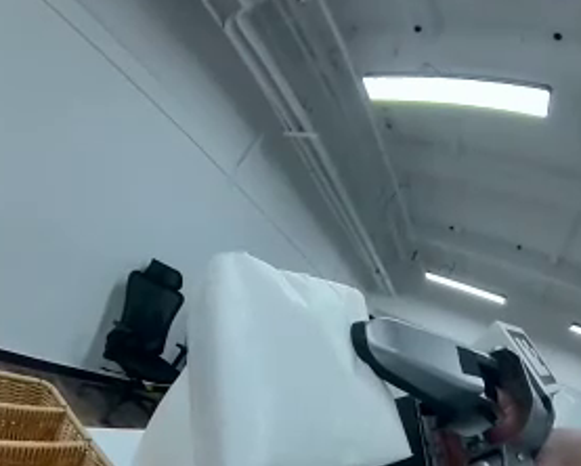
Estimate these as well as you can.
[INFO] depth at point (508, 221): 361.2 centimeters
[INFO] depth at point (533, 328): 396.2 centimeters
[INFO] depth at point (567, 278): 337.4 centimeters
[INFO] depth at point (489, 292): 361.3 centimeters
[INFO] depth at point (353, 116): 334.5 centimeters
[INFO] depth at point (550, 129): 235.6 centimeters
